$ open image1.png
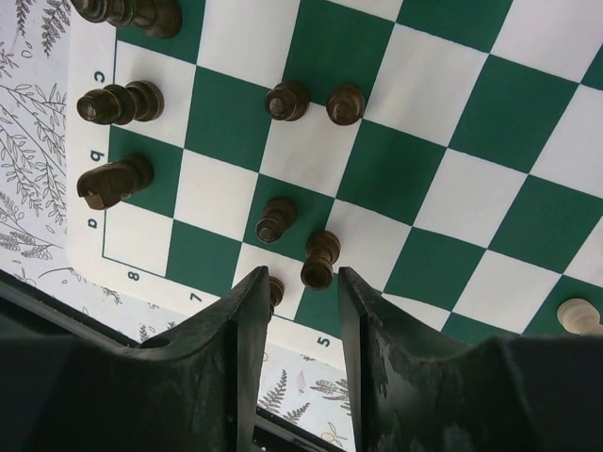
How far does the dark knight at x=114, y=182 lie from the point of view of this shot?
15.3 centimeters

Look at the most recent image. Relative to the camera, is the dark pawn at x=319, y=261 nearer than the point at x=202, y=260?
yes

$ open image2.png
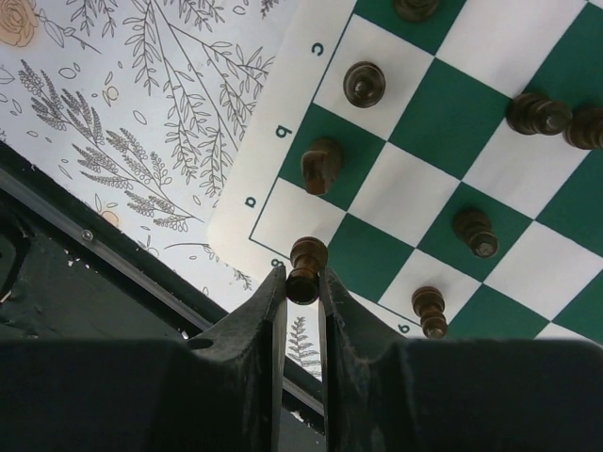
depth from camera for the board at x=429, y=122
15.4 centimeters

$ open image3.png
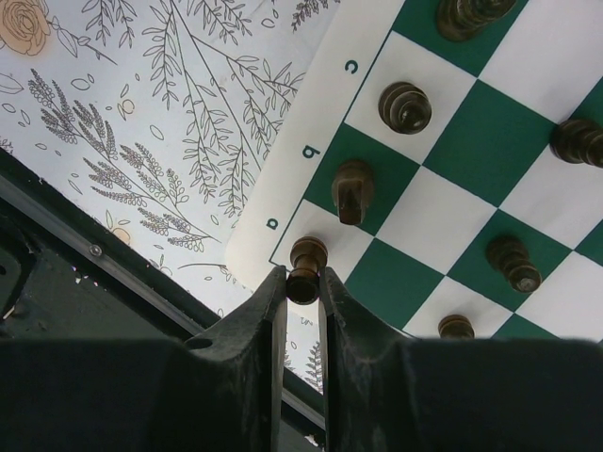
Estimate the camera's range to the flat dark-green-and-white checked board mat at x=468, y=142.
14.5 centimeters

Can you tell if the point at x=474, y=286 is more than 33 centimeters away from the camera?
no

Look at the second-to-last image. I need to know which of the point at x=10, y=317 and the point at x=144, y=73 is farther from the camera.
the point at x=10, y=317

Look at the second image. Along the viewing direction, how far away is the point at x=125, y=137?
18.1 centimeters

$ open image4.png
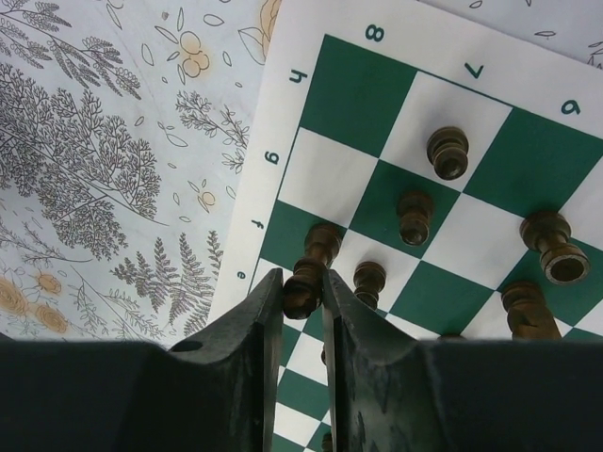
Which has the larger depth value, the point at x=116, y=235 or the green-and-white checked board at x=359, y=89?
the point at x=116, y=235

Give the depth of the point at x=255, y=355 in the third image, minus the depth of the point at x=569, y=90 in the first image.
-7.3 centimeters

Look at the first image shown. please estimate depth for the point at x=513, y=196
15.9 centimeters

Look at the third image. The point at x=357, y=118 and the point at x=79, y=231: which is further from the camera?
the point at x=79, y=231

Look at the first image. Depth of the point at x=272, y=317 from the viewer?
20.2 centimeters

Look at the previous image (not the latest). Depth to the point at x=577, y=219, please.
14.9 centimeters

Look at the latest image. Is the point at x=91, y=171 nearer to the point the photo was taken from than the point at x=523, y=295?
no

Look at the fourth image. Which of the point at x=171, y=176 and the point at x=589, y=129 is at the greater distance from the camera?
the point at x=171, y=176

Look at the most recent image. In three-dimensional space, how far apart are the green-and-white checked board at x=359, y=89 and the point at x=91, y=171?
15.2 centimeters

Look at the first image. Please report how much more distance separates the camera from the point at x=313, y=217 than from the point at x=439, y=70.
3.2 centimeters

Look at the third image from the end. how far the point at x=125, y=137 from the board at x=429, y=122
14.3 centimeters

